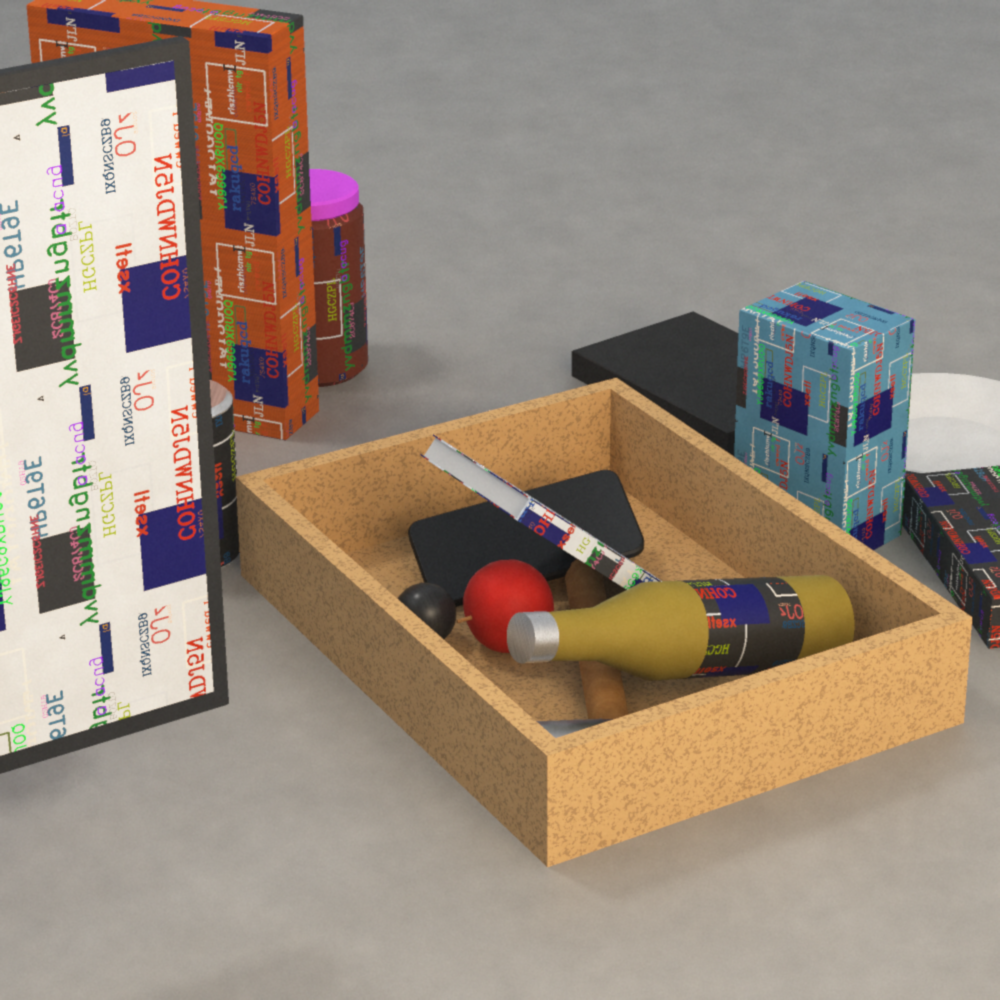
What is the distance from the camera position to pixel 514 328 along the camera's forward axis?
2281 millimetres

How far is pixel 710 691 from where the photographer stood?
5.377 ft

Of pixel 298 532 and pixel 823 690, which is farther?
pixel 298 532

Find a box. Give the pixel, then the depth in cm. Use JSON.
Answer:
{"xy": [828, 405], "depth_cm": 187.6}

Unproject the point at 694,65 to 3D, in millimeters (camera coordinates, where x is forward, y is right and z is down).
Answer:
(2854, 196, -437)

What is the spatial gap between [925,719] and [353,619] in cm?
35.8

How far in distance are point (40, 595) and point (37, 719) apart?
7.2cm

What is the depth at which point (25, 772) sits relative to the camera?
170.5 cm

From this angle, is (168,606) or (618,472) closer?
(168,606)

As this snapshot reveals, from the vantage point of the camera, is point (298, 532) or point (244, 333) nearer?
point (298, 532)

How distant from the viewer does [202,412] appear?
1459 millimetres

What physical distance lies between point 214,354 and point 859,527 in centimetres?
50.3

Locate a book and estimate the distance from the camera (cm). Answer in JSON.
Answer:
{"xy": [536, 516], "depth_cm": 170.9}

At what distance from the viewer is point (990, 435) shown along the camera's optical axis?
2093 millimetres

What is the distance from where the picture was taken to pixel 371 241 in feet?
8.028

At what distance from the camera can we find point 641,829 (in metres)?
1.640

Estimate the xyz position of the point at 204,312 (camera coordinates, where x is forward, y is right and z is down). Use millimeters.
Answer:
(1435, -150, -95)

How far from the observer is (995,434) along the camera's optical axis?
82.46 inches

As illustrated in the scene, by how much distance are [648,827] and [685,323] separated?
677mm
